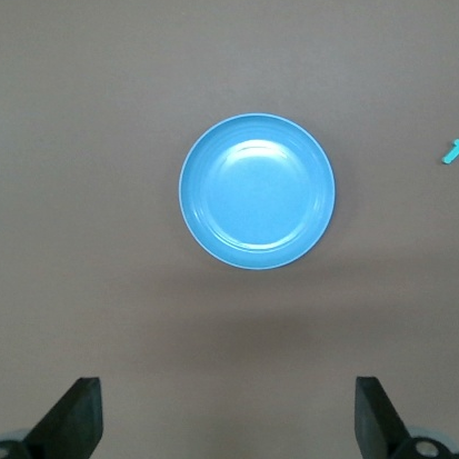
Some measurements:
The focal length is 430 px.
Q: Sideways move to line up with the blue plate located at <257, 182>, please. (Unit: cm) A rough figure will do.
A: About 1 cm to the right, I think.
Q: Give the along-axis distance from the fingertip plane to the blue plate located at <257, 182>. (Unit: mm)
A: Roughly 402 mm ahead of the tips.
